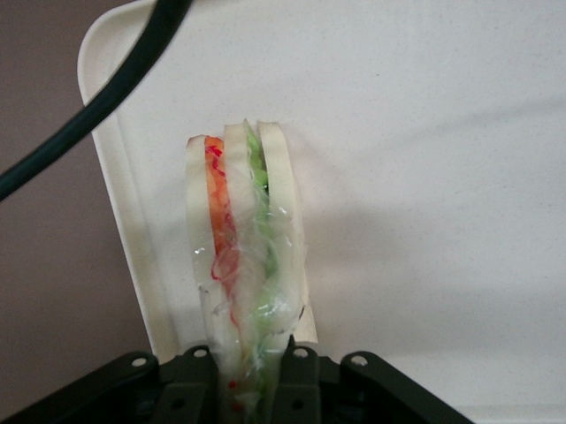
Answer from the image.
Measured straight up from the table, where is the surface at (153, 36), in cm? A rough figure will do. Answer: It's 9cm up.
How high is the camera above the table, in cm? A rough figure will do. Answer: The camera is at 19cm.
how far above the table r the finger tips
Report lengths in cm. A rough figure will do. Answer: The drop is 4cm.
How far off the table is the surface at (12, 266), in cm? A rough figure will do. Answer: Its height is 0cm.
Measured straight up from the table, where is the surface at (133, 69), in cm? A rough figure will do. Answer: It's 9cm up.
